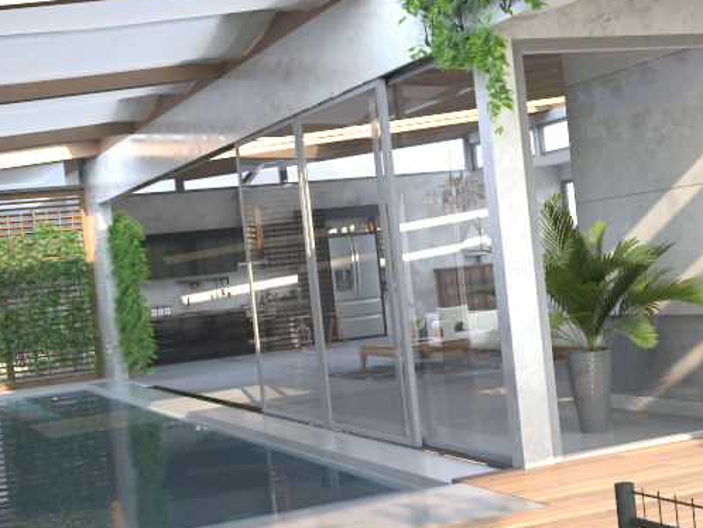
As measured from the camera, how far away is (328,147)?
10259 millimetres

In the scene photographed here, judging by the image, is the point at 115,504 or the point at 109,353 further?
the point at 109,353

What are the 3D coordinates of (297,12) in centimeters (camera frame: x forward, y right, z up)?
(1064, -46, 213)

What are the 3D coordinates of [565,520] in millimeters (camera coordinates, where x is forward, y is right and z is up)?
(6143, 1053, -1262)

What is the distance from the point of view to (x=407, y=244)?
363 inches

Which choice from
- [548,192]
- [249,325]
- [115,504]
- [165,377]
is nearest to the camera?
[548,192]

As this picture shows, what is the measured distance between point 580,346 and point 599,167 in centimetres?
116

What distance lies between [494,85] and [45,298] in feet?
45.1

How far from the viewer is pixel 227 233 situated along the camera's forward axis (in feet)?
73.8

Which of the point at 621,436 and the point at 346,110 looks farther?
the point at 346,110

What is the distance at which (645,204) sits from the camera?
8174 mm

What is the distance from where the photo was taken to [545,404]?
7.77 metres

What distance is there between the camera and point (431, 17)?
777 centimetres

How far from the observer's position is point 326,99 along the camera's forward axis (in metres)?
10.1

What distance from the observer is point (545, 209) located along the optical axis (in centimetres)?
789

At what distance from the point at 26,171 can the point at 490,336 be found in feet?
43.7

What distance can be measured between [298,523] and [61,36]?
17.7 feet

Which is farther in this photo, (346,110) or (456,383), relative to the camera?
(346,110)

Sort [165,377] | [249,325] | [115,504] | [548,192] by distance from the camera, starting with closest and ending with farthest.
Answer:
1. [548,192]
2. [115,504]
3. [165,377]
4. [249,325]

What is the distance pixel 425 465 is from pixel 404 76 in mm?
2753

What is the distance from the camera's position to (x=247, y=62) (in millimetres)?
11917

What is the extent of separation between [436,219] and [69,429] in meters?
6.32

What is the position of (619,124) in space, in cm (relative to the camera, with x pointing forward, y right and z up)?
(812, 173, 90)
